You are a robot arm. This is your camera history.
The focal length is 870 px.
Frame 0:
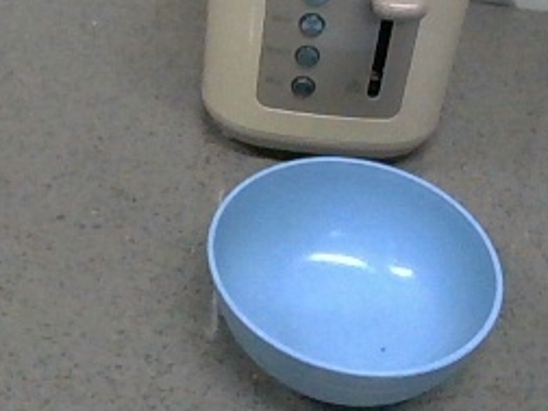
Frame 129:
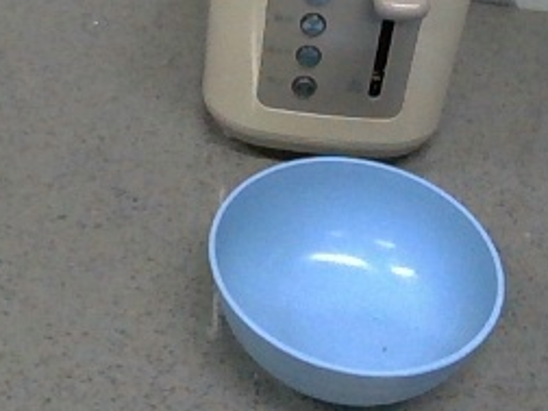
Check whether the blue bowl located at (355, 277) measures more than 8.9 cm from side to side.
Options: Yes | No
Yes
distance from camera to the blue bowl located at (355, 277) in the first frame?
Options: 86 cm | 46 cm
46 cm
